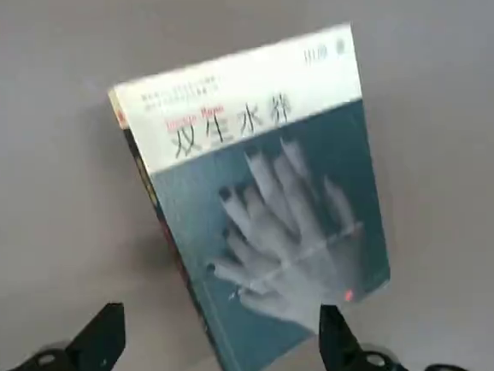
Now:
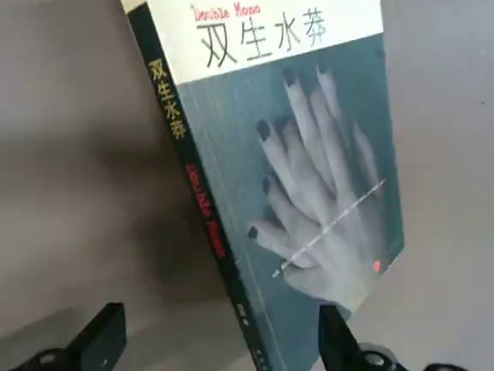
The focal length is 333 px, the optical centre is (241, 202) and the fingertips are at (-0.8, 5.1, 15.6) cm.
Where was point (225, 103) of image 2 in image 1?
[189, 179]
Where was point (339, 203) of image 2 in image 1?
[303, 243]
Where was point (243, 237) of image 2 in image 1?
[201, 271]
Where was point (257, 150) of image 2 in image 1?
[218, 208]
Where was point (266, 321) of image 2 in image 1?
[220, 331]
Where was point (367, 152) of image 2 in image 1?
[340, 200]
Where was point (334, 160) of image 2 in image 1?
[298, 210]
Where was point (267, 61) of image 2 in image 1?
[229, 144]
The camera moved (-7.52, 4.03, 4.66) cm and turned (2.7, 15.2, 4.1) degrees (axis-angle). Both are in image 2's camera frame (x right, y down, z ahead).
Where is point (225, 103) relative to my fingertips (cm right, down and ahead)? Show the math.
Same point in image 1: (189, 179)
Lens distortion: small
With the camera's turn undone = (189, 179) rotated by (-2.7, -15.2, -4.1) degrees = (91, 201)
Parallax in x = 91 - 225 = -134 px
Pixels from centre = 91 - 241 = -150 px
Depth = (focal length * move right - pixels from centre * move ahead) / parallax = (333 * (-7.52) - (-150) * 4.66) / (-134) = (-2504.16 - (-699)) / (-134) = -1805.16 / (-134) = 13.5 cm
Right of the camera = (x - centre x) * depth / focal length = (225 - 241) * 13.5 / 333 = -0.6 cm
Down from the camera = (y - centre y) * depth / focal length = (103 - 202) * 13.5 / 333 = -4.0 cm
Offset = (right, down, depth) - fingertips = (-0.6, -4.0, 13.5) - (-0.8, 5.1, 15.6) = (0.2, -9.1, -2.1) cm
Between the fingers? no
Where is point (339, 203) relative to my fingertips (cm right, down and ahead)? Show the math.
Same point in image 1: (303, 243)
Lens distortion: small
With the camera's turn undone = (303, 243) rotated by (-2.7, -15.2, -4.1) degrees = (217, 257)
Parallax in x = 217 - 339 = -122 px
Pixels from centre = 217 - 241 = -24 px
Depth = (focal length * move right - pixels from centre * move ahead) / parallax = (333 * (-7.52) - (-24) * 4.66) / (-122) = (-2504.16 - (-111.84)) / (-122) = -2392.32 / (-122) = 19.6 cm
Right of the camera = (x - centre x) * depth / focal length = (339 - 241) * 19.6 / 333 = 5.8 cm
Down from the camera = (y - centre y) * depth / focal length = (203 - 202) * 19.6 / 333 = 0.1 cm
Offset = (right, down, depth) - fingertips = (5.8, 0.1, 19.6) - (-0.8, 5.1, 15.6) = (6.6, -5.0, 4.0) cm
Between the fingers? no
